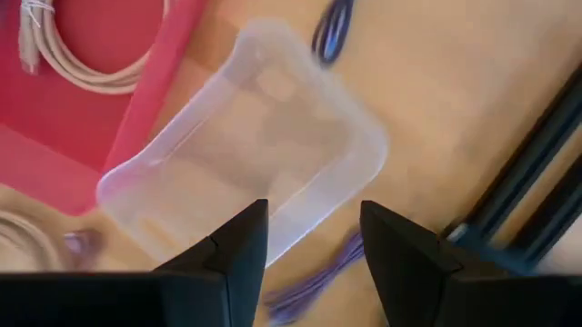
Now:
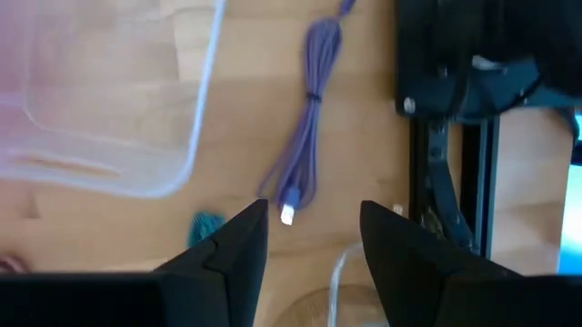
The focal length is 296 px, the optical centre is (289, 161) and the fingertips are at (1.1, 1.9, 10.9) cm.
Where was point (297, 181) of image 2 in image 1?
[291, 308]
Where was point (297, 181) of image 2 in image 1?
[291, 308]
